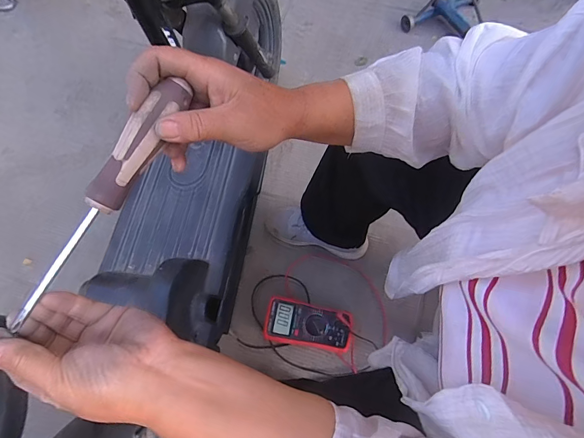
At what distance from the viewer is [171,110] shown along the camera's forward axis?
0.274 m

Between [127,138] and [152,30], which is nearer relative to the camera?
[127,138]

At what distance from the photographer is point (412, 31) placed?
48.85 inches

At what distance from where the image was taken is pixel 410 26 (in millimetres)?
1235

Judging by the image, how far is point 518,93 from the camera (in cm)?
26.8

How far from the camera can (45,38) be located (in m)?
1.291

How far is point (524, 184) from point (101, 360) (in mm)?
336

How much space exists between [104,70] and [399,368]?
1268 mm

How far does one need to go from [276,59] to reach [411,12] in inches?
22.17

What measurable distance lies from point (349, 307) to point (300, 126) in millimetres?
646

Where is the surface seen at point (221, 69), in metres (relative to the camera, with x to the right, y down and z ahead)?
(-0.054, -0.115, 0.279)

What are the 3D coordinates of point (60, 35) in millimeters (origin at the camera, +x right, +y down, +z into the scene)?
(-834, -659, 1299)

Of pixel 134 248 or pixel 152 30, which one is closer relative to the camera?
pixel 152 30

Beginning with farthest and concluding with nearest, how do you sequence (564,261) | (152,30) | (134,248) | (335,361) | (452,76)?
(335,361), (134,248), (152,30), (452,76), (564,261)

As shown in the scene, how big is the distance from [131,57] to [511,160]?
1.265m

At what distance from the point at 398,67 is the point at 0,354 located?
0.393m

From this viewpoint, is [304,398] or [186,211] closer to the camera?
[304,398]

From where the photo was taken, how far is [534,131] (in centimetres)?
25.9

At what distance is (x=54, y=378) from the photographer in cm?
24.0

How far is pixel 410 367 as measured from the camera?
40.5 cm

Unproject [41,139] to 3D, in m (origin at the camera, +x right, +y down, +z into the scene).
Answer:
(-0.770, -0.244, 1.110)

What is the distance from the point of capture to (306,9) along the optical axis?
1311mm

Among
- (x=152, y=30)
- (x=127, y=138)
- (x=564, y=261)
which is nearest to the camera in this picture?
(x=564, y=261)
